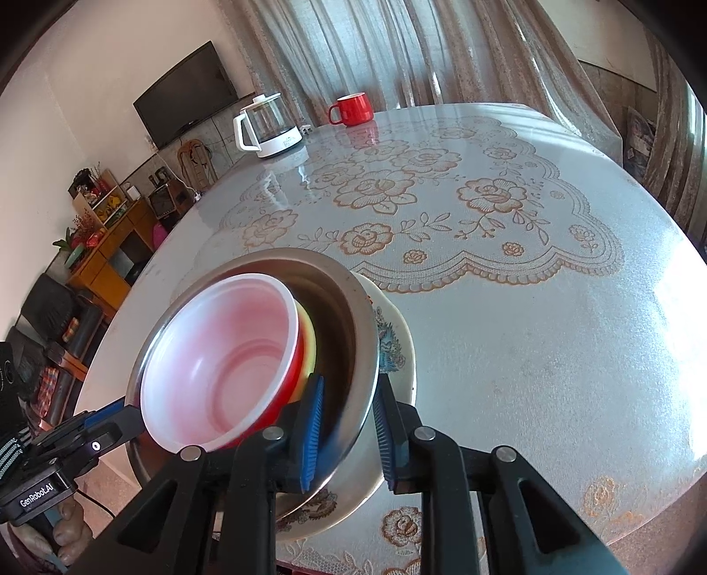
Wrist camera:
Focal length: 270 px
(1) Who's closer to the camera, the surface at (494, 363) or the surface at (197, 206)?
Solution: The surface at (494, 363)
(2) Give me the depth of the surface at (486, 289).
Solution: 19.6 centimetres
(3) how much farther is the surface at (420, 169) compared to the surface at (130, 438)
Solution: 24.3 centimetres
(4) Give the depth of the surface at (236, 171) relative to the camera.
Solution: 67.1 centimetres
